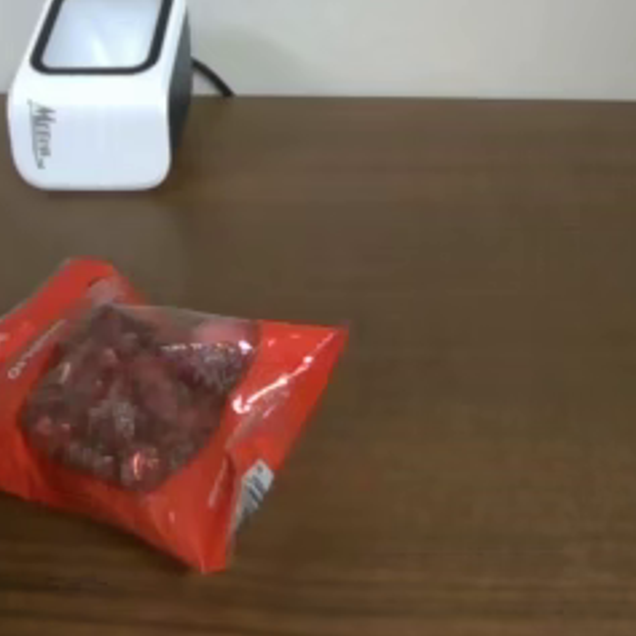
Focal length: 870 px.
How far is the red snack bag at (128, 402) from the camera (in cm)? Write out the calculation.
Physical span ≈ 7.5 cm
Endpoints: (86, 514), (165, 308)
Span in the image = √((165 − 86)² + (514 − 308)²) = 221 px
Depth = focal length × physical span / span in the image = 870 × 7.5 / 221 = 29.5 cm
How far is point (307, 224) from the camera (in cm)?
47.4
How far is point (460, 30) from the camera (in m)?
0.60
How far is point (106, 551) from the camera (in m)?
0.29
